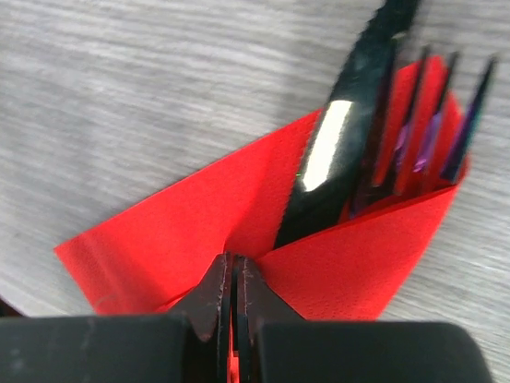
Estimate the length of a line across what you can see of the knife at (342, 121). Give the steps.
Actual size ≈ 1.5 cm
Opposite edges: (321, 114), (368, 131)
Size in the image = sqrt((368 - 321)^2 + (131 - 114)^2) = 50 px
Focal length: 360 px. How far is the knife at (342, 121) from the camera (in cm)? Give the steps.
Depth = focal length * actual size / size in the image = 360 * 1.5 / 50 = 10.8 cm
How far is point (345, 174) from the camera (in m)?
0.12
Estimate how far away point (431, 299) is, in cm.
12.7
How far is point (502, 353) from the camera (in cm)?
12.5
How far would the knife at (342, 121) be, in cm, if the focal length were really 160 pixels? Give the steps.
Depth = focal length * actual size / size in the image = 160 * 1.5 / 50 = 4.8 cm
